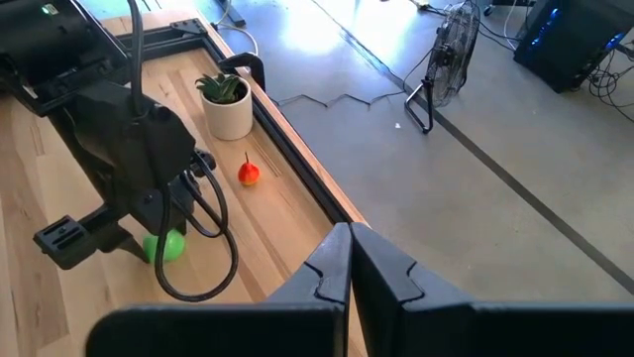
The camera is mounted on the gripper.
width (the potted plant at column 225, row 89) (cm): 7.4
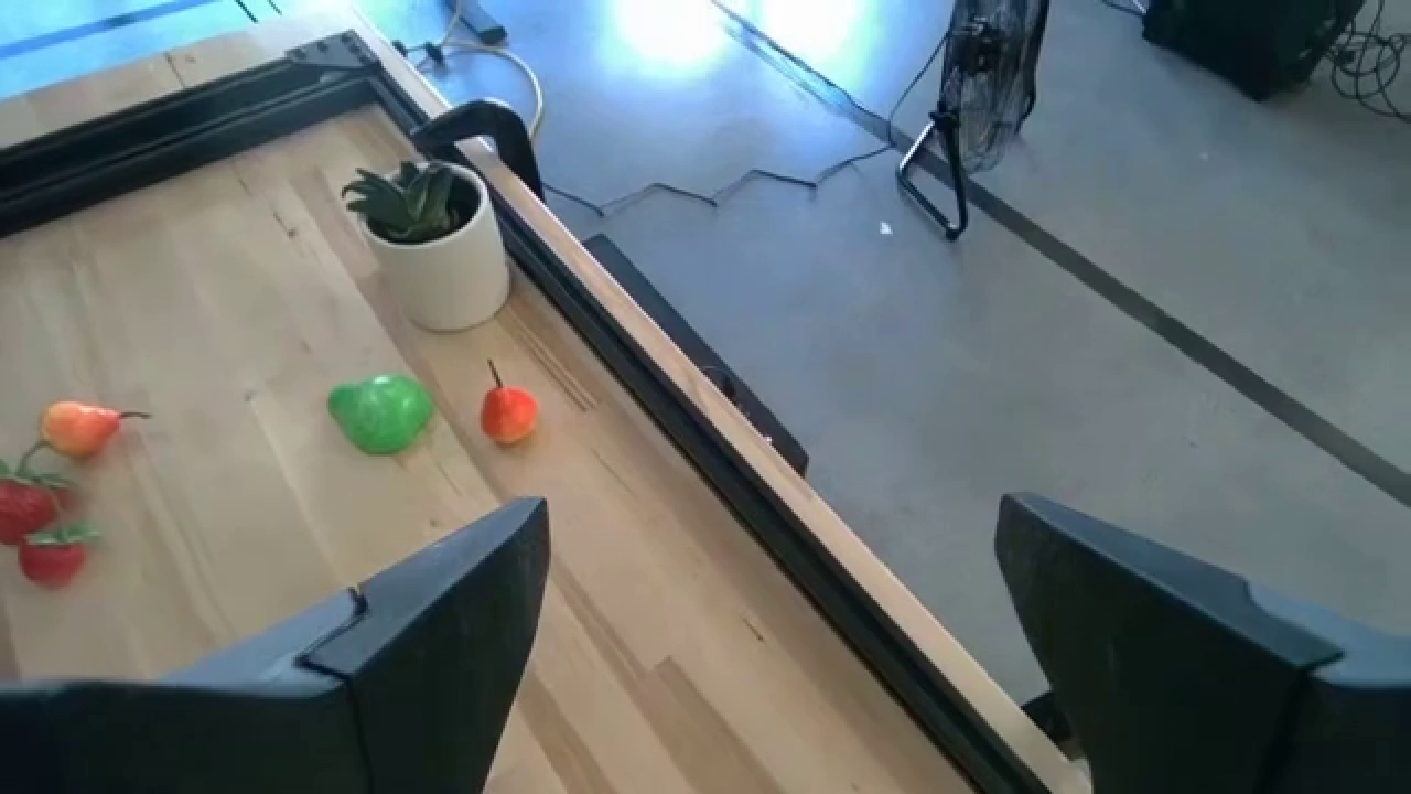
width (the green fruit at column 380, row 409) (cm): 5.6
